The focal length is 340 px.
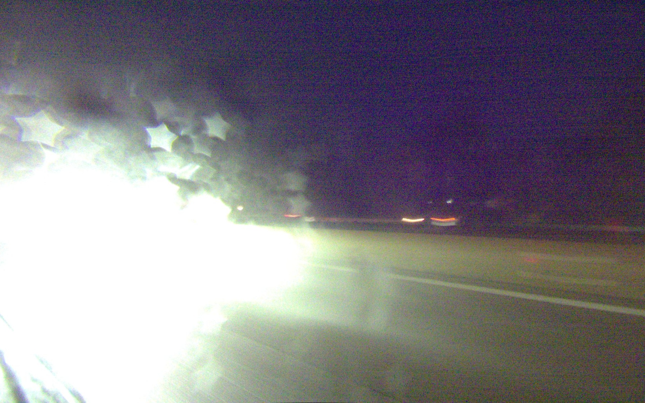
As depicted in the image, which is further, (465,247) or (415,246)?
(415,246)

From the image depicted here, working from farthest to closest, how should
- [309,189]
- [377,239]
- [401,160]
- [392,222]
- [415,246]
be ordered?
[401,160] → [309,189] → [392,222] → [377,239] → [415,246]

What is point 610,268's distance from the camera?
17.4 feet

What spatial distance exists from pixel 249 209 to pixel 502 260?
2793 inches

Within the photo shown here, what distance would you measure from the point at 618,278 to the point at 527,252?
1249 millimetres

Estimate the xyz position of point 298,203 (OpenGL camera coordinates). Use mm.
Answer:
(-2071, -284, -36216)

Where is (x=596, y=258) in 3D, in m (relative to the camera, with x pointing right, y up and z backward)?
(4.47, -0.91, -5.38)

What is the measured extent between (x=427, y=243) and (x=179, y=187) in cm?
555

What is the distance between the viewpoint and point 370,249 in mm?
8225

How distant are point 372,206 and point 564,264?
152 feet

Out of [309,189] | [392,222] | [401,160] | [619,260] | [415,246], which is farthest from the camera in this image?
[401,160]

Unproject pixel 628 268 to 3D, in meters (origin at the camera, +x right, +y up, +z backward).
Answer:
(4.76, -1.02, -5.14)

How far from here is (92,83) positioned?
3.47 feet

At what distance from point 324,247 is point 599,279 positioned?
578cm

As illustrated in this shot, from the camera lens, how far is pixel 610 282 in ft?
17.0

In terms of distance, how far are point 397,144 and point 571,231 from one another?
39.4 m

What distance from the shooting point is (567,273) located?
561 centimetres

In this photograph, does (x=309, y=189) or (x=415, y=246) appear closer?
(x=415, y=246)

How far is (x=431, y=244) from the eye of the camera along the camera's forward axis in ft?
23.7

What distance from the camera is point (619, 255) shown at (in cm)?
522

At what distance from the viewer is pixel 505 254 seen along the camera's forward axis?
246 inches

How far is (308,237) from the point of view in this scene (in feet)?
31.7

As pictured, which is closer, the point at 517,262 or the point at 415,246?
the point at 517,262
